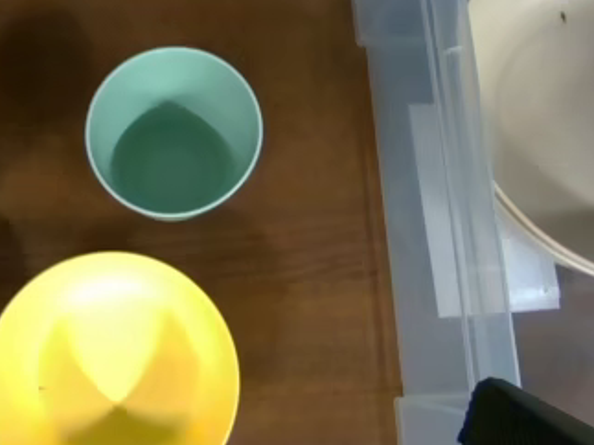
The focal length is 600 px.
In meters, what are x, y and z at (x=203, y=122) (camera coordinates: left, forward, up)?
(0.052, 0.323, 0.055)

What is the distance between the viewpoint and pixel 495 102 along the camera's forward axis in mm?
367

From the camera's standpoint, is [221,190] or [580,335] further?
[580,335]

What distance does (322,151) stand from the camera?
14.10 inches

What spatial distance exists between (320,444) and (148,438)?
9.3 cm

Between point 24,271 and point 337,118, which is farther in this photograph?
point 337,118

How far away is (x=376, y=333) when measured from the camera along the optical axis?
34.8 centimetres

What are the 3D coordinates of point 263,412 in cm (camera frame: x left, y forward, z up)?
(1.9, 32.8, -10.3)

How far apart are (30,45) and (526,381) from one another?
0.344 m

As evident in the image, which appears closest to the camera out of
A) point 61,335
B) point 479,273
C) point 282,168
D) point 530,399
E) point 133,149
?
point 530,399

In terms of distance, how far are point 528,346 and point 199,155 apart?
0.216m

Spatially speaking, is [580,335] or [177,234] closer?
[177,234]

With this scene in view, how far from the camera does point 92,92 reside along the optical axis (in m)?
0.332

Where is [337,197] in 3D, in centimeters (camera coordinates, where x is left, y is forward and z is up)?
(-2.2, 35.6, 1.5)

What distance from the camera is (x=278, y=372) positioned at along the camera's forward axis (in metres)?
0.333

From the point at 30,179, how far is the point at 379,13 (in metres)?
0.221

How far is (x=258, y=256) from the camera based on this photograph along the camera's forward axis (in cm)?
34.0

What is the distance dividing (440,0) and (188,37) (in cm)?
16.4

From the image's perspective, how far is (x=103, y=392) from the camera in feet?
1.009

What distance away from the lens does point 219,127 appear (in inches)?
12.46

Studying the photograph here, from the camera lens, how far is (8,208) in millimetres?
312

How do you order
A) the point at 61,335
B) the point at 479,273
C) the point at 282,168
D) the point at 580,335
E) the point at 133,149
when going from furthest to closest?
the point at 580,335 > the point at 282,168 > the point at 133,149 > the point at 61,335 > the point at 479,273

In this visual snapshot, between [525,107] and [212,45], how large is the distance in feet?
0.611
